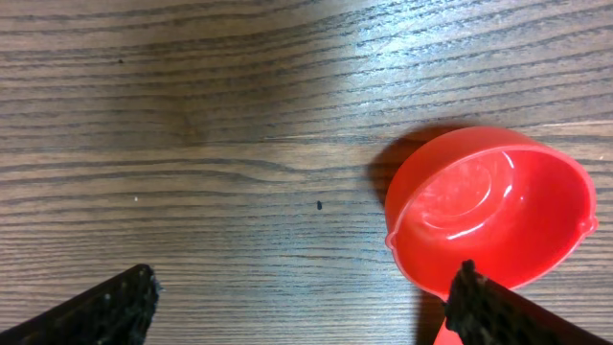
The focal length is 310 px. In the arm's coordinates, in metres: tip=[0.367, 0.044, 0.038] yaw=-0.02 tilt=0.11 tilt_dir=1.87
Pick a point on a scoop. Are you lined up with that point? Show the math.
Scoop: pixel (490, 199)
Where the gripper would land: (309, 213)
Offset right in the image: about 0.076 m
Offset up in the image: about 0.012 m
Image right, in the arm's axes = (cos(yaw), sin(yaw)) = (cos(-0.02), sin(-0.02)) = (1.000, -0.020)
Image up, in the arm's axes = (-sin(yaw), cos(yaw)) = (0.020, 1.000)
Move = offset right * image right + offset up * image up = 0.076 * (1.000, -0.020) + 0.012 * (0.020, 1.000) = (0.076, 0.010) m
Goal = tip + move = (0.367, 0.044) + (0.076, 0.010) = (0.443, 0.054) m
Length of the move = sqrt(0.076^2 + 0.010^2) = 0.077 m
Lined up (within 0.02 m)? 0.077 >= 0.02, so no
